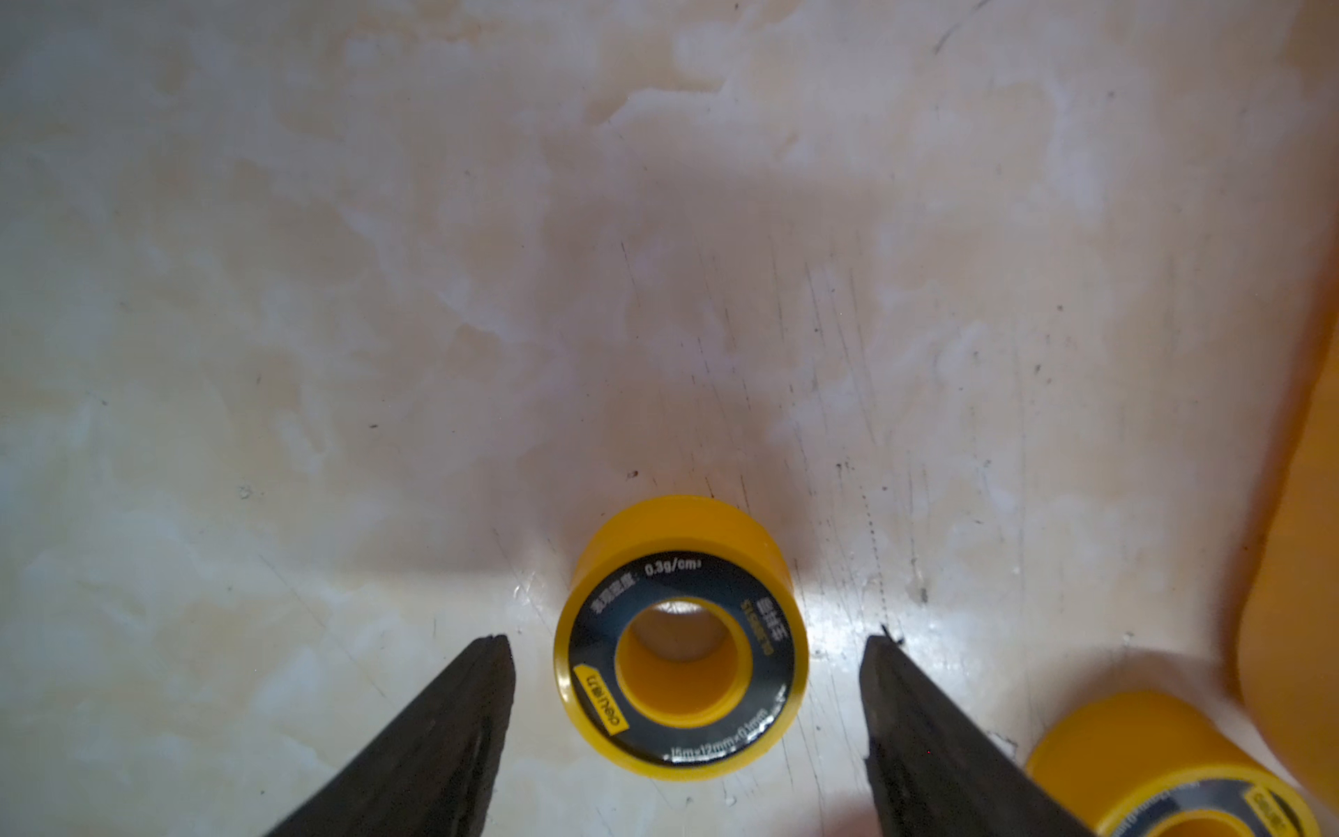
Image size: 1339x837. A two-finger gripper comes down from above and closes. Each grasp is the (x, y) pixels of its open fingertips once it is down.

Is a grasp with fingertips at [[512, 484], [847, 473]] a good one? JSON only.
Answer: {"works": false, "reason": "slips"}

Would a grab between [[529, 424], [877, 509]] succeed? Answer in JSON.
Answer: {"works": false, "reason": "slips"}

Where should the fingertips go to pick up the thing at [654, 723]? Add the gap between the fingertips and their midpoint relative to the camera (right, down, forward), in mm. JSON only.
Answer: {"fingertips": [[520, 617], [838, 618]], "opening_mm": 74, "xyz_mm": [1, 46, 109]}

